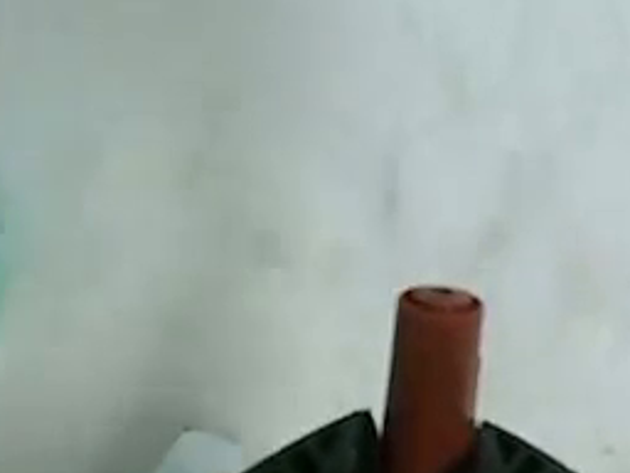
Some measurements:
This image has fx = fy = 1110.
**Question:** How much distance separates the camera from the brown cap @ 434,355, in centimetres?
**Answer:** 12.6 centimetres.

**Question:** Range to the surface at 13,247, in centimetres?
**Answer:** It's roughly 19.6 centimetres from the lens.

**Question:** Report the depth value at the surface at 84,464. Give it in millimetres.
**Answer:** Roughly 204 millimetres.

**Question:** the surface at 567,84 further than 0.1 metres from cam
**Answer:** yes

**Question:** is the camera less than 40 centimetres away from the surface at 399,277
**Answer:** yes

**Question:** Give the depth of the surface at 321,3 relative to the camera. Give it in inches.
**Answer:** About 7.0 inches.

